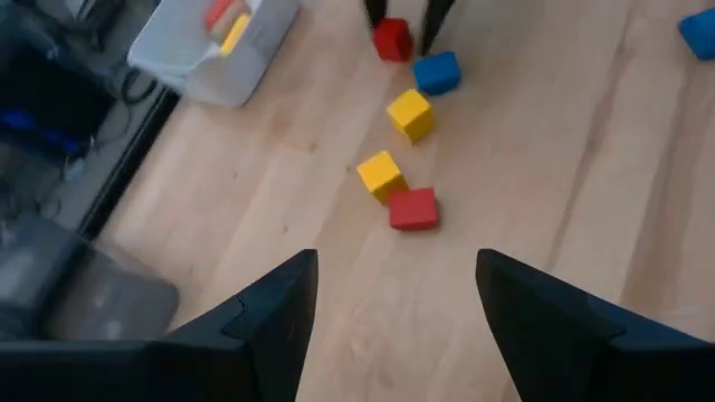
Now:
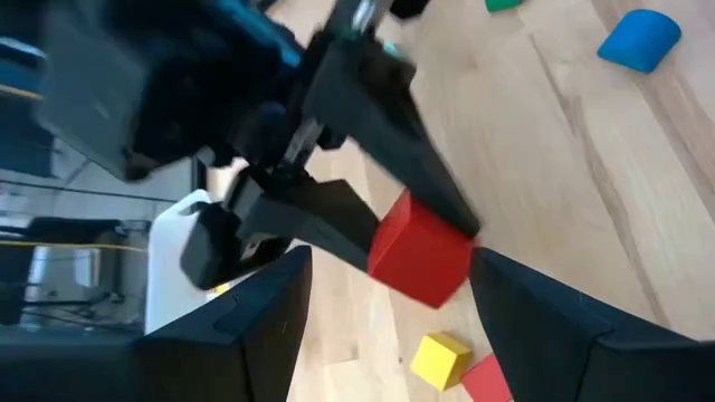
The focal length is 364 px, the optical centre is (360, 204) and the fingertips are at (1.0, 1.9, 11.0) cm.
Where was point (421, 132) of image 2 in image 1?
out of view
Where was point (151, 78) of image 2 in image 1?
out of view
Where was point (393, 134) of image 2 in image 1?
out of view
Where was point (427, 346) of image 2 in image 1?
[381, 158]
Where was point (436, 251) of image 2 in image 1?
out of view
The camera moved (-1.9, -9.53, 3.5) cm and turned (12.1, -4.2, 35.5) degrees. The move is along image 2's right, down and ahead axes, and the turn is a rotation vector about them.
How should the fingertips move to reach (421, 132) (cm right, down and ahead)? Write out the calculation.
In image 1: out of view, so can't triangulate
Depth ≈ 14.5 cm
Right of the camera = (x - centre x) * depth / focal length = (421 - 360) * 14.5 / 364 = 2.4 cm
Down from the camera = (y - centre y) * depth / focal length = (132 - 204) * 14.5 / 364 = -2.9 cm
Offset = (right, down, depth) - fingertips = (2.4, -2.9, 14.5) - (1.0, 1.9, 11.0) = (1.4, -4.8, 3.5) cm
Between the fingers? no
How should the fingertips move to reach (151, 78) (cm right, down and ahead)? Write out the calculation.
In image 1: out of view, so can't triangulate
Depth ≈ 10.4 cm
Right of the camera = (x - centre x) * depth / focal length = (151 - 360) * 10.4 / 364 = -6.0 cm
Down from the camera = (y - centre y) * depth / focal length = (78 - 204) * 10.4 / 364 = -3.6 cm
Offset = (right, down, depth) - fingertips = (-6.0, -3.6, 10.4) - (1.0, 1.9, 11.0) = (-7.0, -5.5, -0.6) cm
Between the fingers? no
